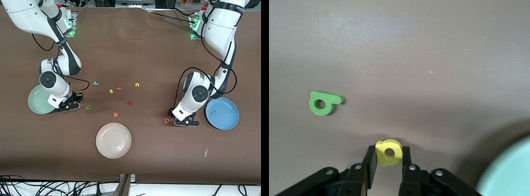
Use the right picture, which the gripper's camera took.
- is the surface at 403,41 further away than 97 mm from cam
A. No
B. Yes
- B. Yes
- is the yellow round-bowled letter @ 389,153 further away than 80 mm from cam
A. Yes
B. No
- A. Yes
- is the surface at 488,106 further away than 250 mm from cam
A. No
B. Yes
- A. No
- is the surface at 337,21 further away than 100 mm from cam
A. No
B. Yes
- B. Yes
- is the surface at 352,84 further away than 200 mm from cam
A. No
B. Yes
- A. No
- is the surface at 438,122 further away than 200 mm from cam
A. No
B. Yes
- A. No
